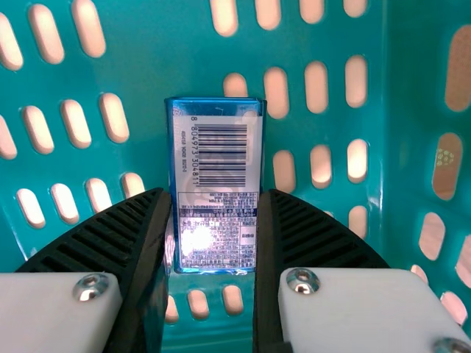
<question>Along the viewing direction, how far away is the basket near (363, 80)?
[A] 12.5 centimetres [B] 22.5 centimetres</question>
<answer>A</answer>
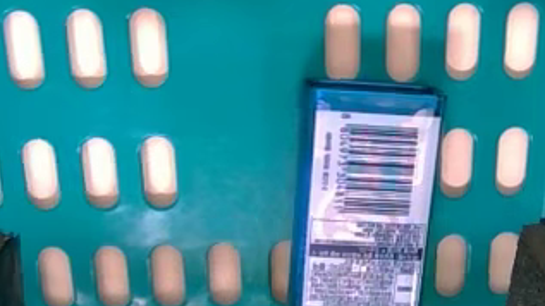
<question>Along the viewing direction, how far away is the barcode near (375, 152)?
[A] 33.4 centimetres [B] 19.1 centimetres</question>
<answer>B</answer>
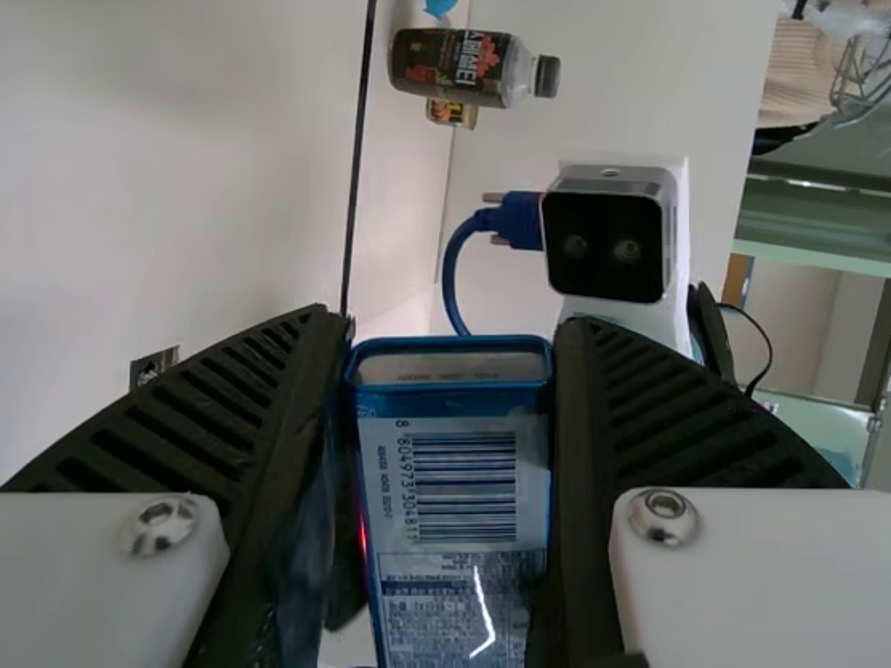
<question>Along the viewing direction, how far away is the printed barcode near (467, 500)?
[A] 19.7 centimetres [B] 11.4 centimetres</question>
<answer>B</answer>
